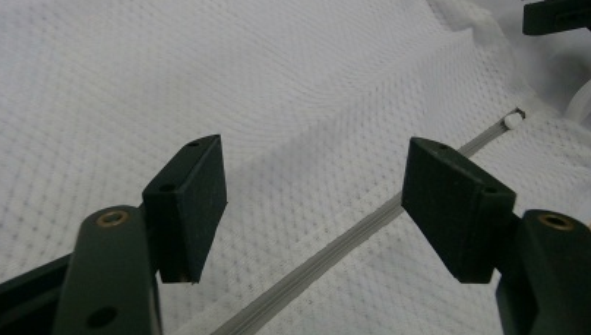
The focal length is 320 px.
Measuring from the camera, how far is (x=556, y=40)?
0.324 m

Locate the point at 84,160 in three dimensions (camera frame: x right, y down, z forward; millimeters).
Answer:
(-109, -4, 162)

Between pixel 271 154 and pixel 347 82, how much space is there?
8.4 cm

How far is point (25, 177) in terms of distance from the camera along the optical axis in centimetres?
15.2

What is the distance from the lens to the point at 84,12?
0.199 meters

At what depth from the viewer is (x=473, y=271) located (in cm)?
8.4

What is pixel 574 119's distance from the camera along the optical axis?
0.821ft

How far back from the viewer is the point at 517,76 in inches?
10.76

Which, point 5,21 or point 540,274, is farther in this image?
point 5,21

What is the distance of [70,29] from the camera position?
191mm

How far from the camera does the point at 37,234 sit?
0.143 meters

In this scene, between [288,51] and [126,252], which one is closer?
[126,252]

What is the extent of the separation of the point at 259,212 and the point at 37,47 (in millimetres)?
160

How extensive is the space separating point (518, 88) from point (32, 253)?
13.79 inches

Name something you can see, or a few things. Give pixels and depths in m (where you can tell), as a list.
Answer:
- zipper (335, 247): 0.174 m
- mesh (205, 79)

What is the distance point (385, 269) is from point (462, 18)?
0.837ft

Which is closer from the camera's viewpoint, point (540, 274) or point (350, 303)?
point (540, 274)

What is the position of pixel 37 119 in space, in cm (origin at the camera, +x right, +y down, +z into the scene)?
(-13.5, -2.5, 16.4)
